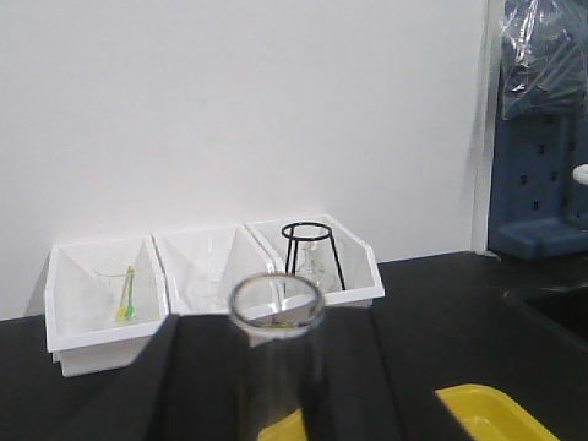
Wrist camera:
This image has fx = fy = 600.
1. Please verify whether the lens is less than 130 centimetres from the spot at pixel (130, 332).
Yes.
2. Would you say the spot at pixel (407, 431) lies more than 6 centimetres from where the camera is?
Yes.
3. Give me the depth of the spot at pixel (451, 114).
110.7 centimetres.
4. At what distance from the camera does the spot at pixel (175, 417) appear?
8.7 centimetres.
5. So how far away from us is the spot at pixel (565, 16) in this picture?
105.2 centimetres.
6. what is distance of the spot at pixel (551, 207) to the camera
121.2 centimetres.
